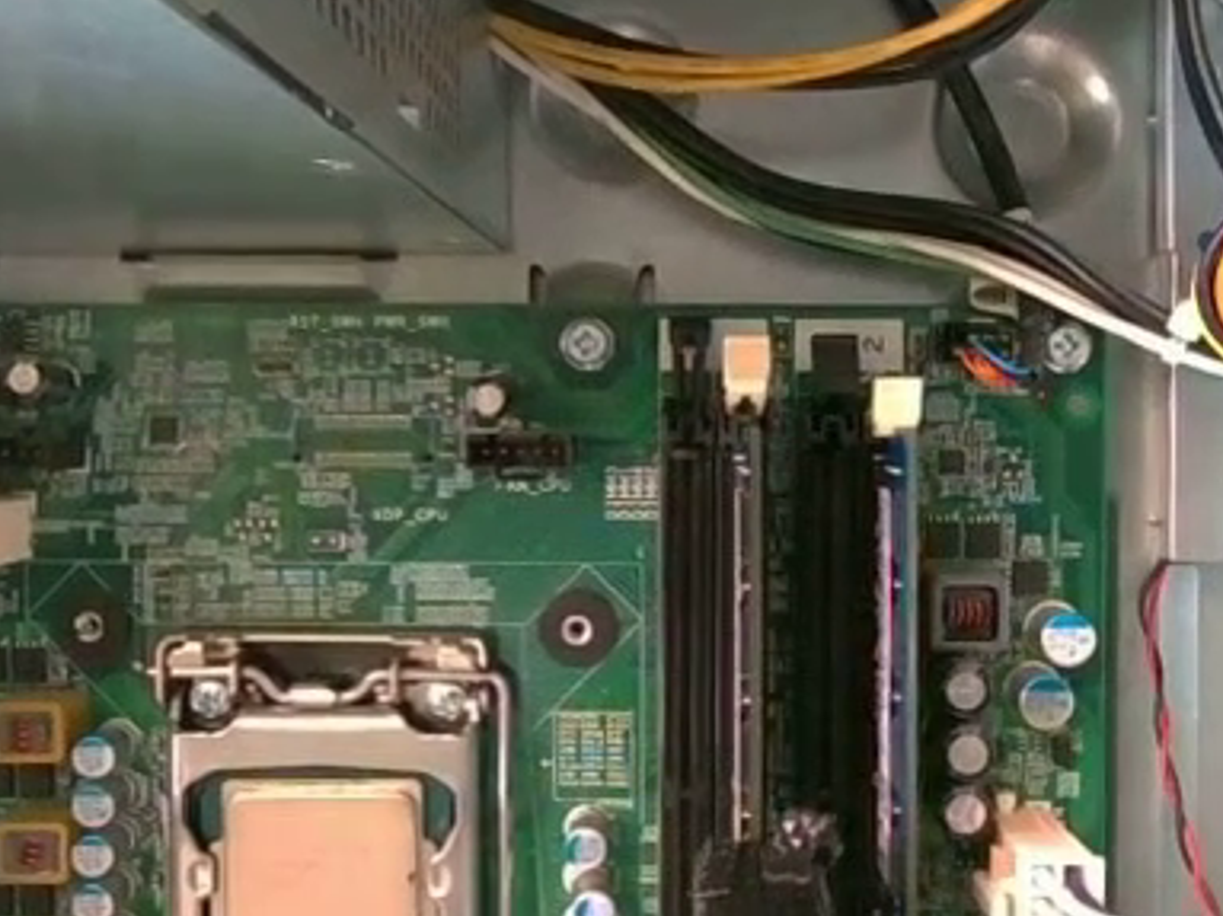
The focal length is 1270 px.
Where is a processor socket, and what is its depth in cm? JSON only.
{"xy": [327, 882], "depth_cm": 18.6}
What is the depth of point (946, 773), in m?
0.182
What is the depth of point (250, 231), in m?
0.178
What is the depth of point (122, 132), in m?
0.112
